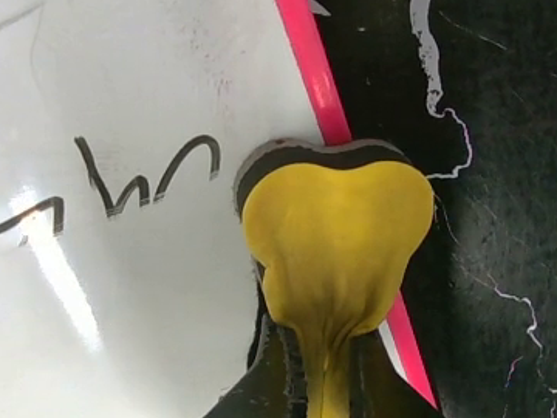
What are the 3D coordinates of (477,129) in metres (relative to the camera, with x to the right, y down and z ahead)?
(0.063, -0.025, 0.189)

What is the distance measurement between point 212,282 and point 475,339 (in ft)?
0.32

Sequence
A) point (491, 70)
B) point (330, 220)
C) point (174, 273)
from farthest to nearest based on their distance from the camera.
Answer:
point (491, 70) > point (174, 273) > point (330, 220)

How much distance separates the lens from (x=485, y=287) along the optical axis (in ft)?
0.64

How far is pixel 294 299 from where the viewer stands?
12.5 centimetres

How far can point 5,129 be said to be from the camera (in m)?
0.14

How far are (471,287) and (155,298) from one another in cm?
10.3

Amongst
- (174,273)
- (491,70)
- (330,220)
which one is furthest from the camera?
(491,70)

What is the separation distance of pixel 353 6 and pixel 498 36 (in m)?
0.05

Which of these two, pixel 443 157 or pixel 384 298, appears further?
pixel 443 157

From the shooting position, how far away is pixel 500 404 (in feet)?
0.65

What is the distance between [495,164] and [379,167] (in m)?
0.09

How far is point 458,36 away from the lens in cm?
18.7

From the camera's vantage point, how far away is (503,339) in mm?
196

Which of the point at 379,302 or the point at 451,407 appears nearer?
the point at 379,302

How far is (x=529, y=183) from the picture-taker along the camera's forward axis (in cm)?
18.9

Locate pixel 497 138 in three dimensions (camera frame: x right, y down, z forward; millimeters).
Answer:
(70, -22, 189)

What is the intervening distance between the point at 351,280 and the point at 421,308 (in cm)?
8.5

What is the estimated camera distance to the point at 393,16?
19.0 centimetres

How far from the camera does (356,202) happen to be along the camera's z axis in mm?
120

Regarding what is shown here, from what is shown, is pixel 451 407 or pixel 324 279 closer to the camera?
pixel 324 279

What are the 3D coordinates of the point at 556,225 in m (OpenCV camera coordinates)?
(0.090, 0.005, 0.189)
